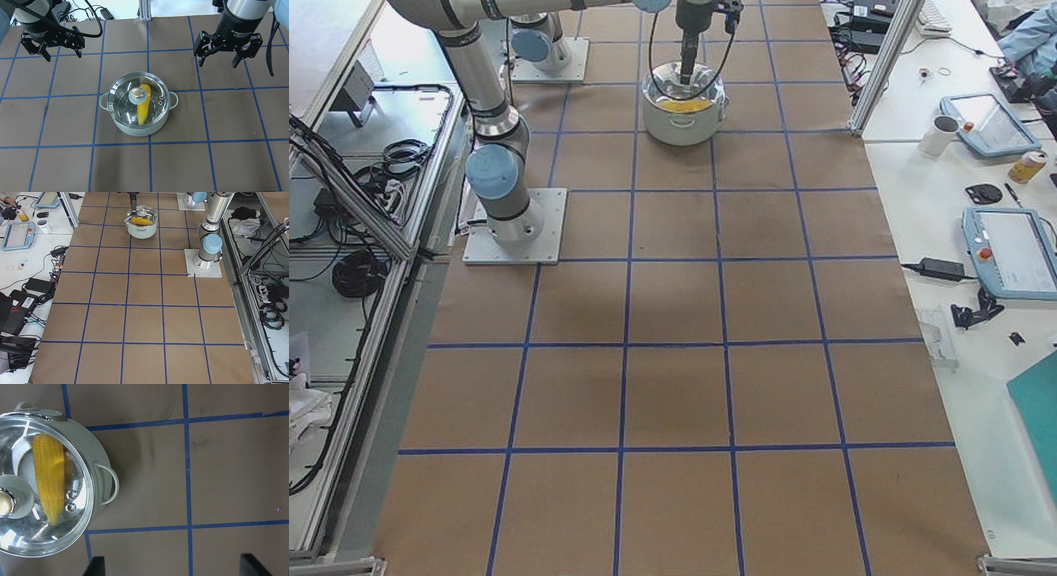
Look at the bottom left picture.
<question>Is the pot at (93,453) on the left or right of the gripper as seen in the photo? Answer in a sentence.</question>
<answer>That's left.</answer>
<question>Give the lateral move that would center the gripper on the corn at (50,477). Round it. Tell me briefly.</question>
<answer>For the corn at (50,477): 20 cm left.</answer>
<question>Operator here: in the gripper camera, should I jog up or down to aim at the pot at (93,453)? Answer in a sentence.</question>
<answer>Move the hand up.</answer>
